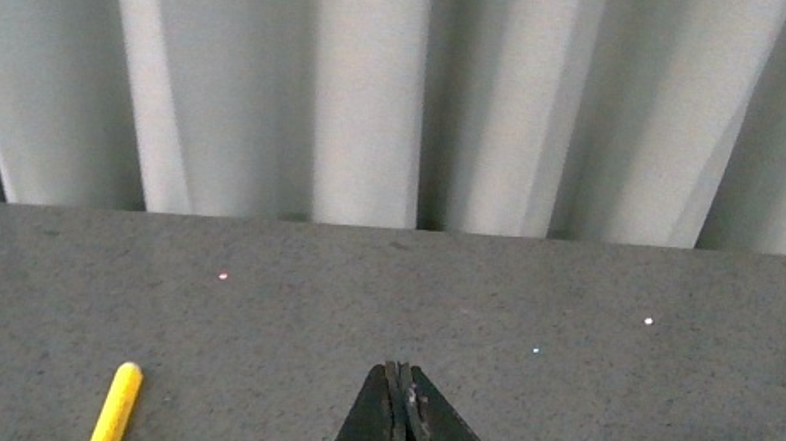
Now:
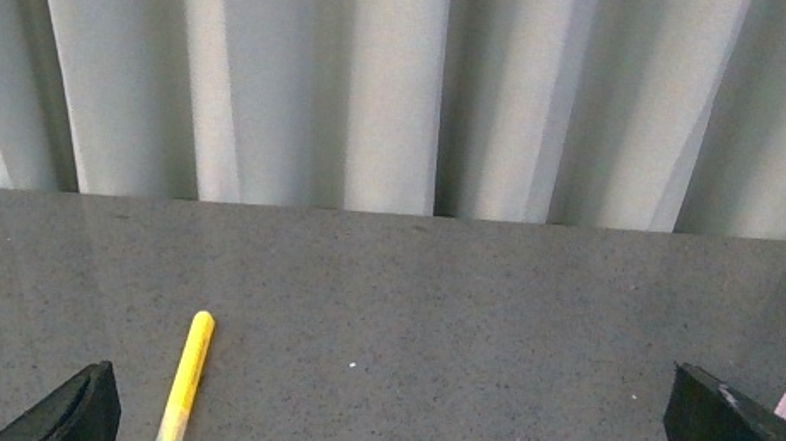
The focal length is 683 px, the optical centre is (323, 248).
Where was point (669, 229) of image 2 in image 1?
[690, 244]
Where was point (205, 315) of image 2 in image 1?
[130, 368]
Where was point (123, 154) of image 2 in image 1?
[54, 158]
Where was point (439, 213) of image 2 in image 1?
[423, 225]
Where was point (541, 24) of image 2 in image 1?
[543, 6]
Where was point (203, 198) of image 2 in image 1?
[149, 207]
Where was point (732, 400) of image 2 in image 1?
on the gripper
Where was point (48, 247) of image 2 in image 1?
out of view
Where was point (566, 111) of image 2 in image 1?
[572, 109]
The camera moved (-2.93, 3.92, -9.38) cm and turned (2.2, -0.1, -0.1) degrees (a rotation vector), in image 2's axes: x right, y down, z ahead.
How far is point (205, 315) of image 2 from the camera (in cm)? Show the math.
In image 1: (130, 368)
Lens distortion: small
Without the rotation = (130, 368) rotated by (-2.2, 0.1, 0.1) degrees = (130, 395)
Parallax in y = 395 - 315 = 80 px
Pixels from centre = 395 - 248 = 147 px
Depth = (focal length * move down - pixels from centre * move ahead) / parallax = (683 * 3.92 - 147 * (-9.38)) / 80 = (2677.36 - (-1378.86)) / 80 = 4056.22 / 80 = 50.7 cm
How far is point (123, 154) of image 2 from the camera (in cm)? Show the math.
In image 1: (54, 158)
Lens distortion: small
Without the rotation = (54, 158) rotated by (-2.2, 0.1, 0.1) degrees = (57, 184)
Parallax in x = 57 - 123 = -66 px
Pixels from centre = 57 - 323 = -266 px
Depth = (focal length * move right - pixels from centre * move ahead) / parallax = (683 * (-2.93) - (-266) * (-9.38)) / (-66) = (-2001.19 - 2495.08) / (-66) = -4496.27 / (-66) = 68.1 cm
